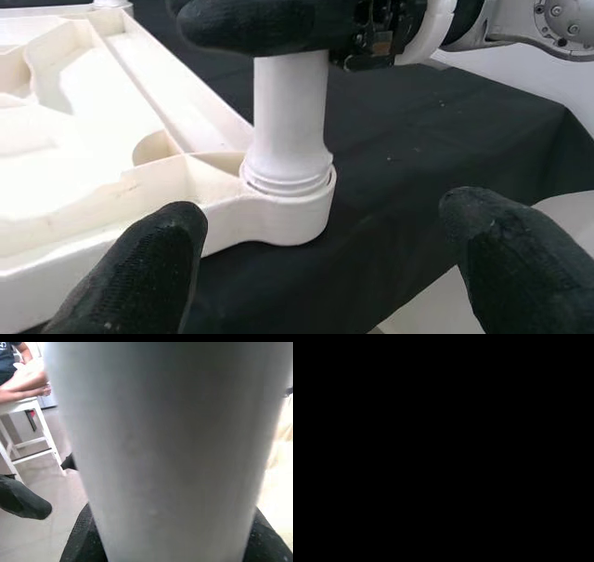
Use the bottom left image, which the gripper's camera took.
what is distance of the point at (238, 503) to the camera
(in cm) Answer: Depth: 6.1 cm.
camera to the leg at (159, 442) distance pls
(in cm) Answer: Depth: 5.0 cm.
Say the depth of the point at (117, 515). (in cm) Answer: It's 6.3 cm away.
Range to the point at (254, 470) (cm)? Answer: I'd estimate 5.9 cm.
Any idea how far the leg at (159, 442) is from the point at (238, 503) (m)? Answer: It comes to 0.034 m.
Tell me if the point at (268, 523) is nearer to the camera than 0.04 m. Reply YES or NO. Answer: NO.
